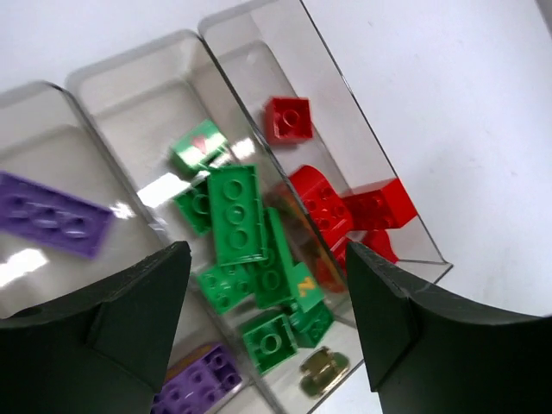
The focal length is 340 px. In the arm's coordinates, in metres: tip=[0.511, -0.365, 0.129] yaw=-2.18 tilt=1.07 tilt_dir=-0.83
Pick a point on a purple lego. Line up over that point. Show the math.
Purple lego: pixel (39, 213)
Spot straight below the gripper: (226, 252)
Gap right in the picture: about -0.105 m
Gap up in the picture: about 0.022 m
Picture right, in the arm's axes = (cos(yaw), sin(yaw)) = (cos(-2.18), sin(-2.18)) = (-0.572, -0.820)
Picture up, in the arm's axes = (-sin(yaw), cos(yaw)) = (0.820, -0.572)
Move = gap right * picture right + gap up * picture up = -0.105 * (-0.572, -0.820) + 0.022 * (0.820, -0.572) = (0.078, 0.074) m
Target = tip + move = (0.511, -0.365) + (0.078, 0.074) = (0.589, -0.291) m
Distance to move = sqrt(0.078^2 + 0.074^2) = 0.108 m
Already lined up (within 0.02 m)? 0.108 >= 0.02, so no
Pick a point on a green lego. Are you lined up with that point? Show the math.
Green lego: pixel (267, 335)
Spot straight below the gripper: (226, 252)
Gap right in the picture: about 0.032 m
Gap up in the picture: about -0.057 m
Picture right, in the arm's axes = (cos(yaw), sin(yaw)) = (cos(-2.18), sin(-2.18)) = (-0.572, -0.820)
Picture up, in the arm's axes = (-sin(yaw), cos(yaw)) = (0.820, -0.572)
Move = gap right * picture right + gap up * picture up = 0.032 * (-0.572, -0.820) + (-0.057) * (0.820, -0.572) = (-0.065, 0.006) m
Target = tip + move = (0.511, -0.365) + (-0.065, 0.006) = (0.446, -0.359) m
Distance to move = sqrt((-0.065)^2 + 0.006^2) = 0.065 m
Lined up (within 0.02 m)? 0.065 >= 0.02, so no
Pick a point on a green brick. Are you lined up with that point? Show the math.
Green brick: pixel (203, 142)
Spot straight below the gripper: (226, 252)
Gap right in the picture: about -0.017 m
Gap up in the picture: about 0.070 m
Picture right, in the arm's axes = (cos(yaw), sin(yaw)) = (cos(-2.18), sin(-2.18)) = (-0.572, -0.820)
Picture up, in the arm's axes = (-sin(yaw), cos(yaw)) = (0.820, -0.572)
Move = gap right * picture right + gap up * picture up = -0.017 * (-0.572, -0.820) + 0.070 * (0.820, -0.572) = (0.067, -0.026) m
Target = tip + move = (0.511, -0.365) + (0.067, -0.026) = (0.578, -0.391) m
Distance to move = sqrt(0.067^2 + (-0.026)^2) = 0.072 m
Lined up (within 0.02 m)? 0.072 >= 0.02, so no
